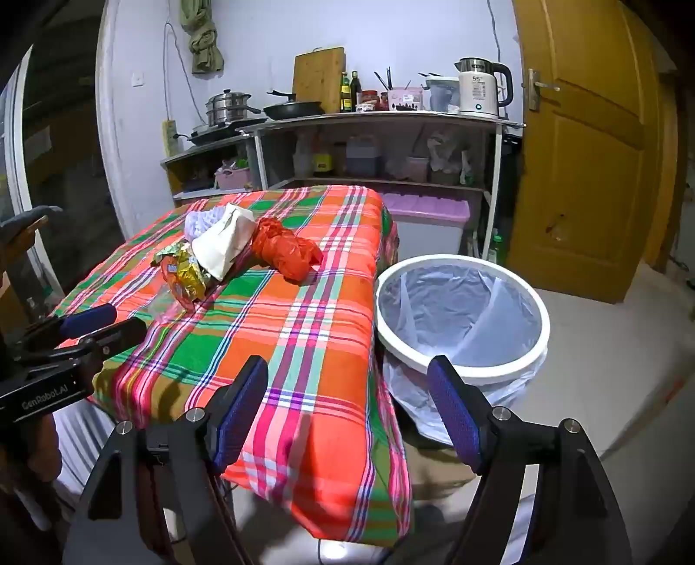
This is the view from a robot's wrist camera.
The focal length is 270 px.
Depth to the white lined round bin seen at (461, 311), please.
about 44 cm
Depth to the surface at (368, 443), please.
about 16 cm
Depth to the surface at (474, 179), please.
about 110 cm
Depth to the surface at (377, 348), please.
about 30 cm
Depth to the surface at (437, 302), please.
about 45 cm
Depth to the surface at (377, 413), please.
about 21 cm
